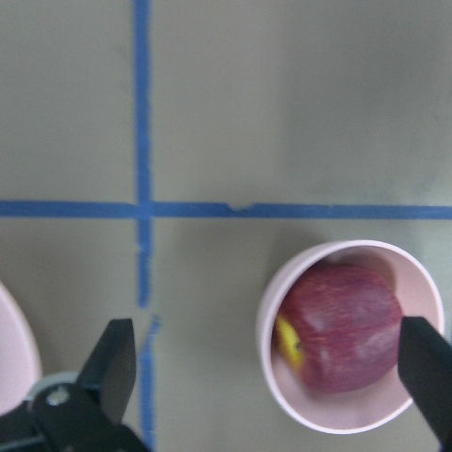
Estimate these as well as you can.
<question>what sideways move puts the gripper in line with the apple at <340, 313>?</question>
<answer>47 mm to the right</answer>
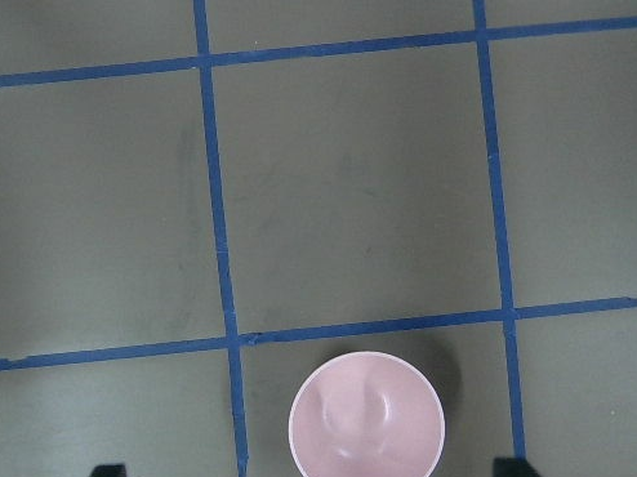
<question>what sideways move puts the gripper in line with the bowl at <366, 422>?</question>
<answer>73 mm to the right</answer>
